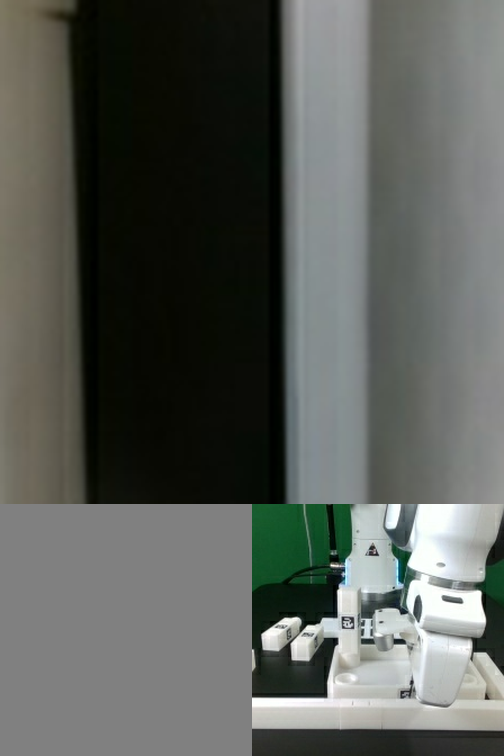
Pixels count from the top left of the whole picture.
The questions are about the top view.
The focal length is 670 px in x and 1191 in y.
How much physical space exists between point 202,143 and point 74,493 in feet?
0.102

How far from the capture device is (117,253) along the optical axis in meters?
0.092

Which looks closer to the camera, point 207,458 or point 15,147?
point 15,147

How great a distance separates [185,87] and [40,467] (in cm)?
3.3

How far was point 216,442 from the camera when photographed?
9.4cm

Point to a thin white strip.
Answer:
(326, 245)

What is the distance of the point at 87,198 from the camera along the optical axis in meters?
0.091

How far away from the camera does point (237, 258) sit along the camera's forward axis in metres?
0.092

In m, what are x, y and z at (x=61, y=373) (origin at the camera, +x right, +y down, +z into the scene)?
(-0.024, 0.009, 0.085)

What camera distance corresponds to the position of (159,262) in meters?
0.092

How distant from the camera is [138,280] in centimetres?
9.2

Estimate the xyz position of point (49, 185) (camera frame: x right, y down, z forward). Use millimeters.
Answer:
(-24, -4, 81)

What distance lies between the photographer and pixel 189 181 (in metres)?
0.091

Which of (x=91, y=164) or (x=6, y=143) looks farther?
(x=91, y=164)

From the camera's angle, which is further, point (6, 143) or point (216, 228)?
point (216, 228)

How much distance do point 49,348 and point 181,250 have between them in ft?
0.064

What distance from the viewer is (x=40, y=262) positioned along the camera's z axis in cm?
7.7
